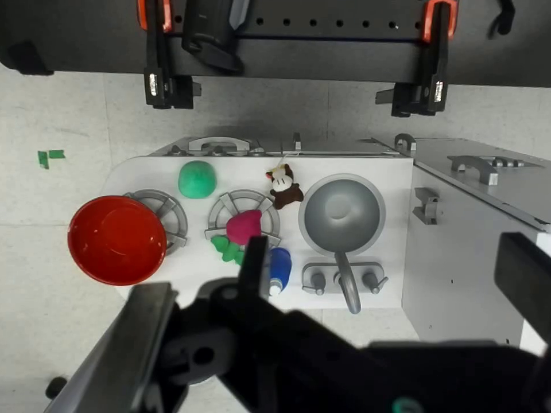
How far away does the bottle sit from the point where this was shot? Answer: 0.766 m
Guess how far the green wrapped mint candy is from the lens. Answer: Not visible
I'd like to know the distance between the spot at pixel (112, 201) and the grey sink at pixel (342, 215). Answer: 0.408 m
